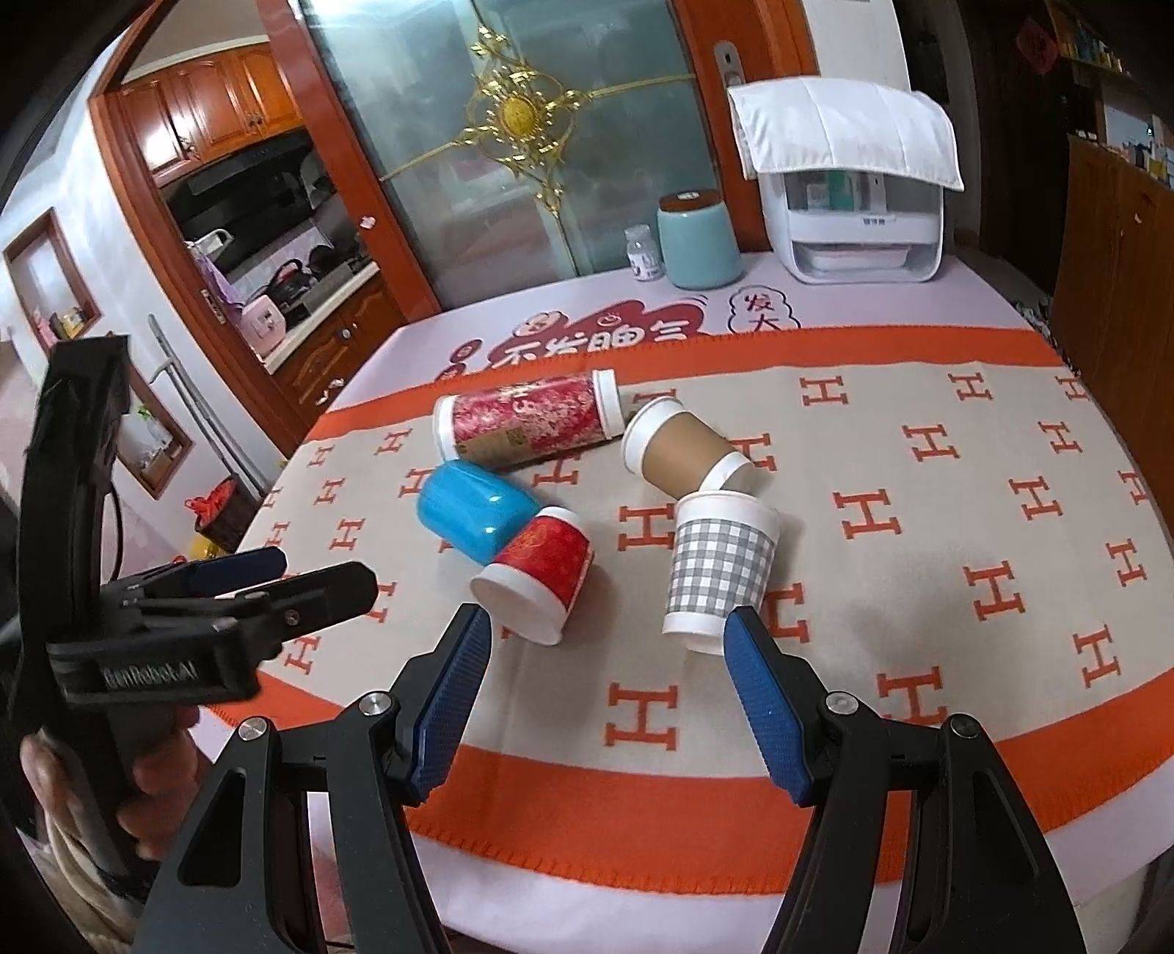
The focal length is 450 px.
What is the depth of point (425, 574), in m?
0.393
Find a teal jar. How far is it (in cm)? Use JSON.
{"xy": [698, 246], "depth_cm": 54.3}
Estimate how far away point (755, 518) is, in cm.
26.1
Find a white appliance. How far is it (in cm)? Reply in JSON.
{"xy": [853, 164], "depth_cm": 36.2}
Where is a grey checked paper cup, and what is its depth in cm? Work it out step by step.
Position in the image: (727, 534)
Edge pixels: (672, 566), (768, 578)
Span in the image = sqrt((768 - 672)**2 + (578 - 566)**2) = 97 px
Physical span ~ 5.9 cm
Depth = focal length * physical span / span in the image = 450 * 5.9 / 97 = 27.4 cm
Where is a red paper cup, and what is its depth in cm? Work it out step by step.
Position in the image: (532, 584)
Edge pixels: (510, 542), (573, 605)
Span in the image = sqrt((573 - 510)**2 + (605 - 542)**2) = 89 px
Physical span ~ 6.0 cm
Depth = focal length * physical span / span in the image = 450 * 6.0 / 89 = 30.3 cm
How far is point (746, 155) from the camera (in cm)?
51.2
